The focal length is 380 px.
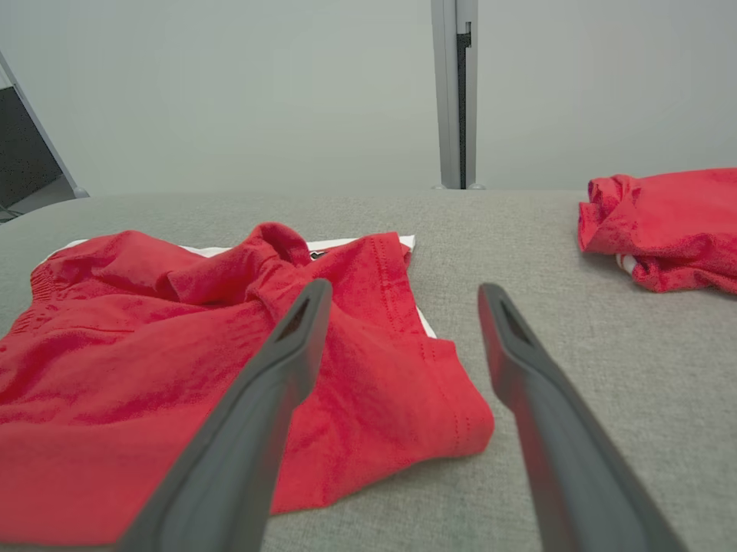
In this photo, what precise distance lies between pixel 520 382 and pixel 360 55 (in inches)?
25.78

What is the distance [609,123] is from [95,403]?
2.246ft

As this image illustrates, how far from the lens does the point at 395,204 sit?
38.1 cm

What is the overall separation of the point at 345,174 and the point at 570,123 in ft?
1.35

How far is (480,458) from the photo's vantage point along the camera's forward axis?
15.7 cm

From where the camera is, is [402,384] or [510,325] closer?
[510,325]

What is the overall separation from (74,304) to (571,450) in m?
0.29

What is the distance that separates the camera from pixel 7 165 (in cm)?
178.6

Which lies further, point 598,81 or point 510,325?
point 598,81

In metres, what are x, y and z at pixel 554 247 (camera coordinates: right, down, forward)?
(0.140, -0.022, 0.270)

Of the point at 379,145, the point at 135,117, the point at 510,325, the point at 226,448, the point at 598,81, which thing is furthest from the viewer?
the point at 135,117

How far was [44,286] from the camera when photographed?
28.9 centimetres

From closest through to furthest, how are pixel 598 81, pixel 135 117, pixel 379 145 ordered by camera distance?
pixel 598 81 → pixel 379 145 → pixel 135 117

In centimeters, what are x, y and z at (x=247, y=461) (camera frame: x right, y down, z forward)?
(-2.0, 3.0, 6.4)

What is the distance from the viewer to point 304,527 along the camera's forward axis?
15.3 cm

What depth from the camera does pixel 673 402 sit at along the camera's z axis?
0.519 ft

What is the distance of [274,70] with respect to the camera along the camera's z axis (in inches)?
26.38

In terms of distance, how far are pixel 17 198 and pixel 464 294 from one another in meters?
2.35

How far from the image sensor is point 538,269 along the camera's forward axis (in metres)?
0.25

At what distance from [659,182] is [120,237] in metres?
0.40

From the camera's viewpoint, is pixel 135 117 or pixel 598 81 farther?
pixel 135 117

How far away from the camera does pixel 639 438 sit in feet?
0.49

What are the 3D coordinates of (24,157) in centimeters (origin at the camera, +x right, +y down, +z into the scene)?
(-160.4, -55.5, 185.8)
